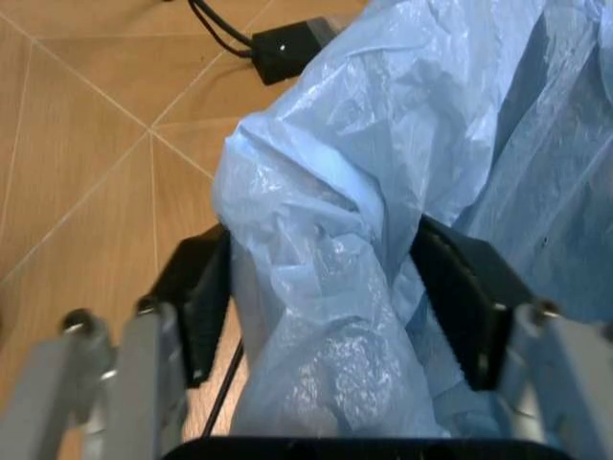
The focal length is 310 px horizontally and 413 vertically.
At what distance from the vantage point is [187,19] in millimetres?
421

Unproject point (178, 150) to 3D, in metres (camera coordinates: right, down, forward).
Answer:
(-0.141, -0.068, 0.345)

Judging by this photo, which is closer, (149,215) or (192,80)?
(149,215)

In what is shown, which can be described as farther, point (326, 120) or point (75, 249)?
point (75, 249)

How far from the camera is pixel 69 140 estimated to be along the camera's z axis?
1.073 feet

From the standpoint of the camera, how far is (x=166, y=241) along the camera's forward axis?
1.000ft

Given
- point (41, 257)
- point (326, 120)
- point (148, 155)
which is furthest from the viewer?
point (148, 155)

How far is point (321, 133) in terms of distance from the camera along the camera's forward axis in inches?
4.44

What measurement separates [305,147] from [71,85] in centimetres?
37.7

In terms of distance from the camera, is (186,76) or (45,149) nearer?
(45,149)

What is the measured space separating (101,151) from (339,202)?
0.32 m

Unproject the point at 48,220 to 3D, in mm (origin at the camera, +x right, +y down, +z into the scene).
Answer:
(-245, -8, 293)

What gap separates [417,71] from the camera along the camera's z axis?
11.4 centimetres

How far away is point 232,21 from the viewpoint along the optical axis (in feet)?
1.44

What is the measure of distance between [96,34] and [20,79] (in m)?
0.09

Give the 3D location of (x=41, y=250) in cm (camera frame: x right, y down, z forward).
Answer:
(-24.2, 1.3, 28.2)

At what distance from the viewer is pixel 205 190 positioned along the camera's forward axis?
1.094 ft

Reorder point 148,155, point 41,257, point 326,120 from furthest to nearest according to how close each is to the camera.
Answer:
point 148,155, point 41,257, point 326,120

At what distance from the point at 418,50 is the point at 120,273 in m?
0.29

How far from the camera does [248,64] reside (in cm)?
40.9

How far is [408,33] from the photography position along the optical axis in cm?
11.5

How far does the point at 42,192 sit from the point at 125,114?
10.2 centimetres

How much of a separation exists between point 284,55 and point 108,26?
8.96 inches
